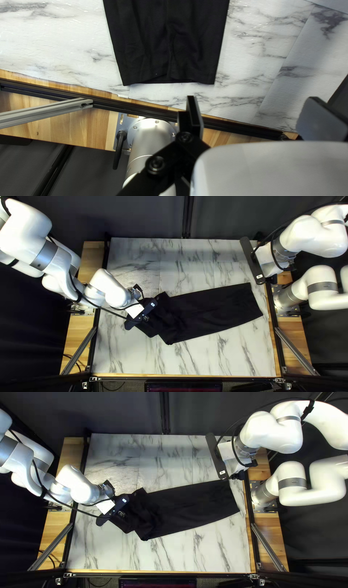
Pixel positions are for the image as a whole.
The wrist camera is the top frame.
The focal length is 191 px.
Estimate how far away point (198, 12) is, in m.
0.35
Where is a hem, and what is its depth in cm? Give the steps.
Pixel: (167, 78)
Edge pixels: (123, 76), (215, 75)
Size in the image = sqrt((215 - 123)^2 + (76 - 75)^2) = 92 px
Real size ≈ 19.4 cm
Depth = focal length * real size / size in the image = 191 * 19.4 / 92 = 40.3 cm
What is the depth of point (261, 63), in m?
0.41
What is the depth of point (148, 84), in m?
0.42
